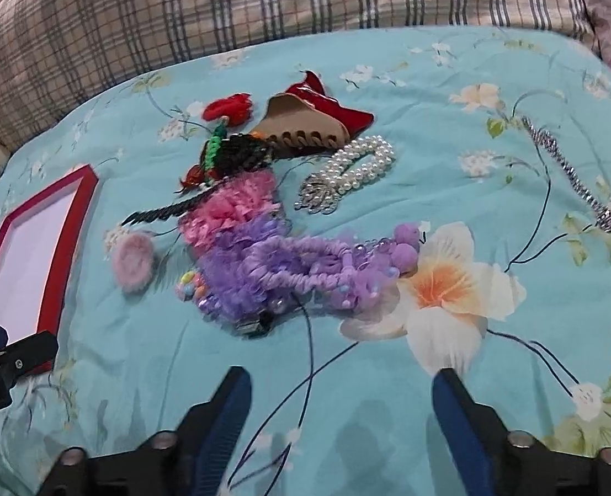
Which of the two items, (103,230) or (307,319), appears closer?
(307,319)

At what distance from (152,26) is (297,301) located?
1.759ft

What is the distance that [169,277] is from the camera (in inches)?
11.04

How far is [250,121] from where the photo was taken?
1.259 ft

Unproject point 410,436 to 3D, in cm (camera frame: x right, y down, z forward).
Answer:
(4.6, 8.3, 13.0)

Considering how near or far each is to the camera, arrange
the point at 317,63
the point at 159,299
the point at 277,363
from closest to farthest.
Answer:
the point at 277,363 → the point at 159,299 → the point at 317,63

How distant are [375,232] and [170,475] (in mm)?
195

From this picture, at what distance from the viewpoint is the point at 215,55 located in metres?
0.480

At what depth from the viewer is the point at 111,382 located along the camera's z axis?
22.2cm

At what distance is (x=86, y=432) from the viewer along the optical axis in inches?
7.78

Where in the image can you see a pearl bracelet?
[362,164]

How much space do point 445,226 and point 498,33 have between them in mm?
425

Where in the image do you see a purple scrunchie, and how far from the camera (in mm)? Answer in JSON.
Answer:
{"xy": [278, 265], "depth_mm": 192}

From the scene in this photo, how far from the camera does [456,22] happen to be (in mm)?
455

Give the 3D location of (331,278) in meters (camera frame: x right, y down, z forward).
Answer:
(0.014, 0.017, 0.183)

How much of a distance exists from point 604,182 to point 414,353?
23.4 cm

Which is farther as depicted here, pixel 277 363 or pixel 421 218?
pixel 421 218

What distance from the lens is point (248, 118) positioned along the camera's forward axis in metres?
0.386

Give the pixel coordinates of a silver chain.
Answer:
(572, 177)

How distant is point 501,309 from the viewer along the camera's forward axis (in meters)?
0.165
